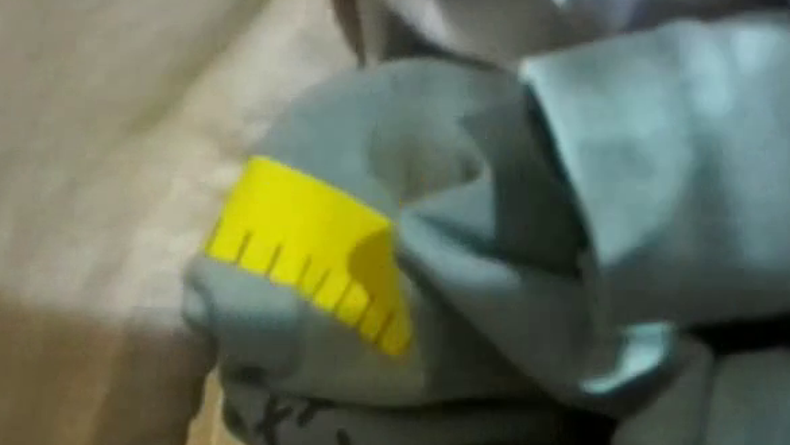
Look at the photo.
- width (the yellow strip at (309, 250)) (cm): 1.7
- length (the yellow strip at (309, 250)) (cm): 3.1
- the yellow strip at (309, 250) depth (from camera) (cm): 15.0
